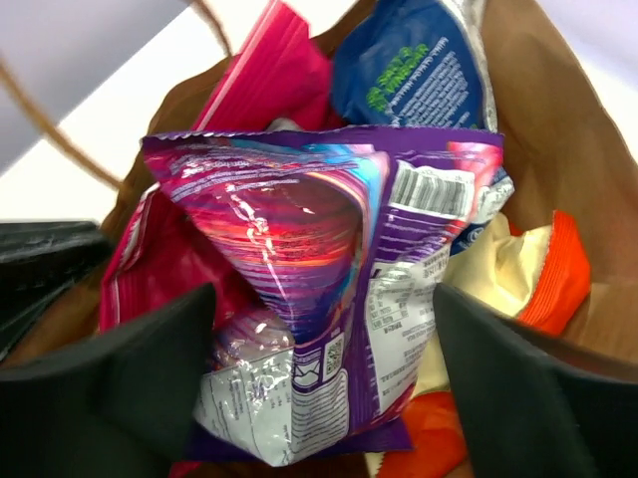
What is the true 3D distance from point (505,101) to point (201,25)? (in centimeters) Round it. 42 centimeters
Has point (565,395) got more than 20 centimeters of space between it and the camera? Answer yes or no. no
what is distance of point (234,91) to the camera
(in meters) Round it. 0.11 meters
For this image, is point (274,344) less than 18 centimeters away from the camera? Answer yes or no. yes
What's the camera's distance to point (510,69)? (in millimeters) 204 millimeters
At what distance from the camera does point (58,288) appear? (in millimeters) 137 millimeters
